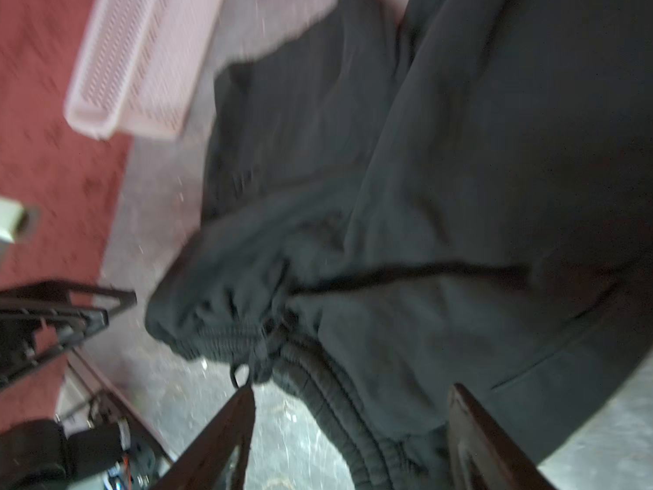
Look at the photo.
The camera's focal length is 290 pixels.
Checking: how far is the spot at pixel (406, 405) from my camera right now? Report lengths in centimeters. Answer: It's about 19.9cm away.
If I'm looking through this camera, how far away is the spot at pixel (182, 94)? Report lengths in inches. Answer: Its depth is about 19.8in.
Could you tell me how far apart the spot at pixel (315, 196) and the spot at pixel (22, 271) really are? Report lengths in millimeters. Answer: roughly 646mm
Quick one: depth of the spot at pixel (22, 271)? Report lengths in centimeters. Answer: Approximately 59.9cm.
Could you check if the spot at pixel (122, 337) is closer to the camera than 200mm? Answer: nope
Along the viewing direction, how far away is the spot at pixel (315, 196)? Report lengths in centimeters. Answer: Maybe 29.8cm.
